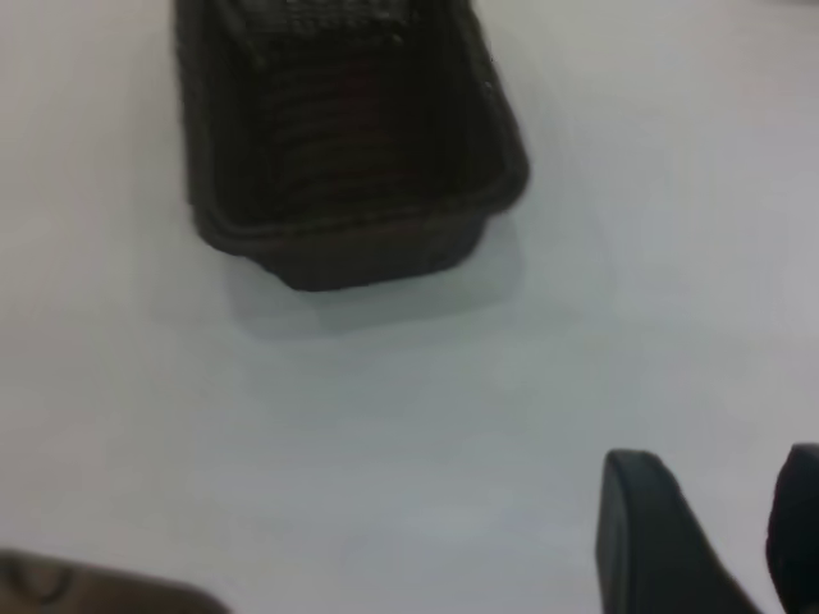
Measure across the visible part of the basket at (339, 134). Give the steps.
Actual span ≈ 19.4 cm
Edges: (184, 145), (522, 145)
Span in pixels = 522 − 184 = 338 px
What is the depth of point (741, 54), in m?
0.648
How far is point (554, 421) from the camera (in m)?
0.474
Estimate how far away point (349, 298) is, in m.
0.522
